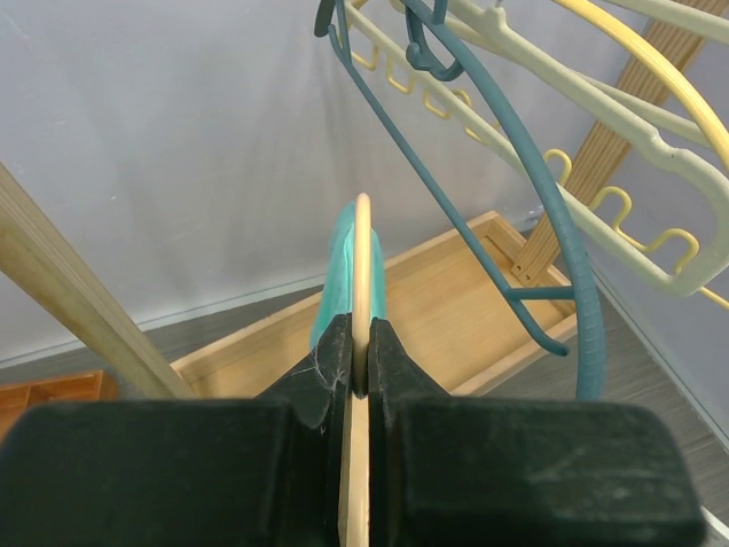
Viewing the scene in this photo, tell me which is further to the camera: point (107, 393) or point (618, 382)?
point (618, 382)

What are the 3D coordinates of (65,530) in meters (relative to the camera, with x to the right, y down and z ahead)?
(-0.019, 0.017, 0.029)

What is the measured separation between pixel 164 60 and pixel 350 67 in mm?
188

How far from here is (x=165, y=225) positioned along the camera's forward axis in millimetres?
575

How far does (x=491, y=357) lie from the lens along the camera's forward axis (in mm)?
652

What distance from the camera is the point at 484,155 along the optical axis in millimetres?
676

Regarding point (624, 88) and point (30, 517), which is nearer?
point (30, 517)

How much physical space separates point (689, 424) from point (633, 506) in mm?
738

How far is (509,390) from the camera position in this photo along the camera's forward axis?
629mm

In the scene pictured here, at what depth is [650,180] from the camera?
0.67m

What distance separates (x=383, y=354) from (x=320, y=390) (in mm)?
25

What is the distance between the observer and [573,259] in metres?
0.19

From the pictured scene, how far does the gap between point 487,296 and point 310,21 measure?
468mm

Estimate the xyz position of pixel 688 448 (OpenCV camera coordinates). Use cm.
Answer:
(42.7, 23.2, 58.5)

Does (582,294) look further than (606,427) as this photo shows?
Yes

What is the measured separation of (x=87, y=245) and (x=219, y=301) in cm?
21.3

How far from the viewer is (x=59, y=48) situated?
39.0 centimetres

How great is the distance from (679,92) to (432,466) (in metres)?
0.28

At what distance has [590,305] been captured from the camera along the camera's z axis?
193 millimetres

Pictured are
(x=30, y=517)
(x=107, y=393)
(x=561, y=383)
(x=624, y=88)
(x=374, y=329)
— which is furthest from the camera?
(x=561, y=383)

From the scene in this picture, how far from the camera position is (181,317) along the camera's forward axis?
2.293 feet

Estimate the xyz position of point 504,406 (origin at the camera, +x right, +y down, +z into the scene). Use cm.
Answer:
(1.1, 1.0, 3.4)

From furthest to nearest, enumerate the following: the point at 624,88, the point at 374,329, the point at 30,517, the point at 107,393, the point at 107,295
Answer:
the point at 107,393 > the point at 624,88 > the point at 107,295 > the point at 374,329 > the point at 30,517
